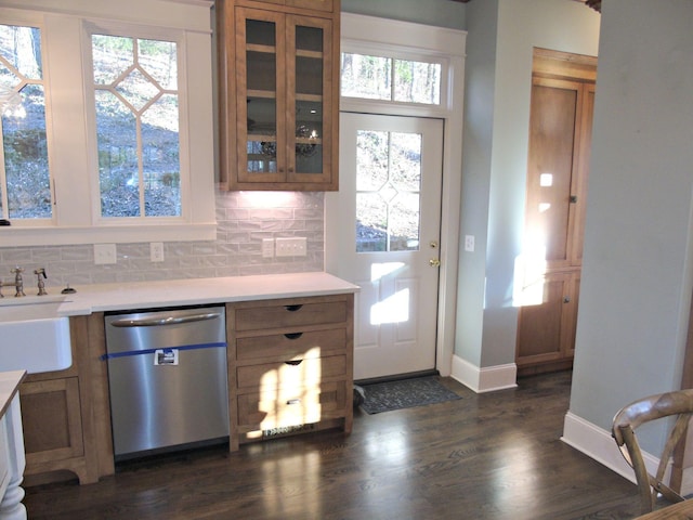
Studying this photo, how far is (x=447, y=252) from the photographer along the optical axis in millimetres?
3711

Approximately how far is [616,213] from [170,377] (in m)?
2.39

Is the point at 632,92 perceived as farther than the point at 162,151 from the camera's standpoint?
No

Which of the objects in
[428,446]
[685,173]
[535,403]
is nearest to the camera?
[685,173]

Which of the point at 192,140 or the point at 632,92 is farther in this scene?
the point at 192,140

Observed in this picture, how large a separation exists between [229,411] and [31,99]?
195 centimetres

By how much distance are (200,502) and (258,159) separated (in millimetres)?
1745

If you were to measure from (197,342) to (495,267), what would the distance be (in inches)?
80.6

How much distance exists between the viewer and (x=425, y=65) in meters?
3.56

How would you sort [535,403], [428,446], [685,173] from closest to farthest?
[685,173]
[428,446]
[535,403]

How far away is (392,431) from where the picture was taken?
9.71ft

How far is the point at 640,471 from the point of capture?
47.4 inches

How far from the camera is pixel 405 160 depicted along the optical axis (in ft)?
11.8

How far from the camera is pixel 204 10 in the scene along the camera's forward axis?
2838mm

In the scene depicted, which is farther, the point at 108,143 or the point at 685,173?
the point at 108,143

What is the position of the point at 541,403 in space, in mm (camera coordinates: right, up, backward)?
(1317, -967, -3373)

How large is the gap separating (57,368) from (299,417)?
124 cm

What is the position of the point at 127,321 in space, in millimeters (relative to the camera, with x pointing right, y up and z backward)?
(-1052, -294, -2402)

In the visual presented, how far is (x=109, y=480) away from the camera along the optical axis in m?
2.45

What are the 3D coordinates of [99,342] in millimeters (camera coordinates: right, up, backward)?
(-1176, -394, -2379)

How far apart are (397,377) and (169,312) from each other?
74.6 inches

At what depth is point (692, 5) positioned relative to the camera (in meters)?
2.13

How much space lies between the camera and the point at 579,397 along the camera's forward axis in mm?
2785
